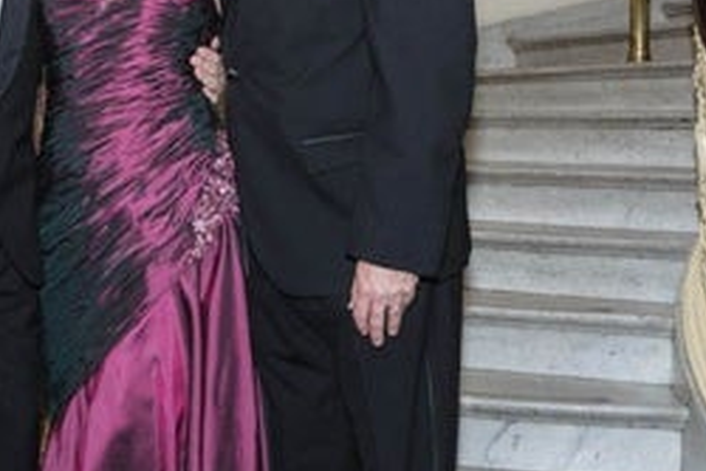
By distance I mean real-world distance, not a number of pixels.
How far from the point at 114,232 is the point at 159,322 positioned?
153 millimetres

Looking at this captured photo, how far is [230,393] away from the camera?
2.31 metres

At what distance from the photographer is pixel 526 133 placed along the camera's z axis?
4221 millimetres

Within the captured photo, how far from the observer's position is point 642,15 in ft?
15.1

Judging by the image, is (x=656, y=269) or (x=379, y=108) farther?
(x=656, y=269)

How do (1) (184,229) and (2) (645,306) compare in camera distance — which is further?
(2) (645,306)

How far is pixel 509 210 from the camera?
13.3ft

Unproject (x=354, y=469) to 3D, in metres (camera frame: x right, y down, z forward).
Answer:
(0.00, 0.34, 2.27)

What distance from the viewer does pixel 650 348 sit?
3347 mm

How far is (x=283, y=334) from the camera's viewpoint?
2252mm

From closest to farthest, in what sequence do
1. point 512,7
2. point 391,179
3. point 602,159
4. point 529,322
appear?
point 391,179
point 529,322
point 602,159
point 512,7

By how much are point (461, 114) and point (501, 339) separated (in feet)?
4.76

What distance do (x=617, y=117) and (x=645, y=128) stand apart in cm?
10

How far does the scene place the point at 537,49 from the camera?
17.2 ft

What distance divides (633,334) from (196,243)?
1.36 meters

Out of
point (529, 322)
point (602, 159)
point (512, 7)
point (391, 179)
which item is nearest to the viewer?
point (391, 179)

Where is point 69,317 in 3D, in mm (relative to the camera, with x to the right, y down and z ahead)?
(-435, 125, 2361)

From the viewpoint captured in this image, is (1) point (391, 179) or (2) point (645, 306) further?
(2) point (645, 306)

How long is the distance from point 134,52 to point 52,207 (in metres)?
0.28

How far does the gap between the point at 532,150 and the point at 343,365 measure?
2129 millimetres

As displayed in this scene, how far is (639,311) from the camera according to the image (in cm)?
338

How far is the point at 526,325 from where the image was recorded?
3.43 metres

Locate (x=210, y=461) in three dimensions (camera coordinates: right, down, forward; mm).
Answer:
(-213, 337, 2310)
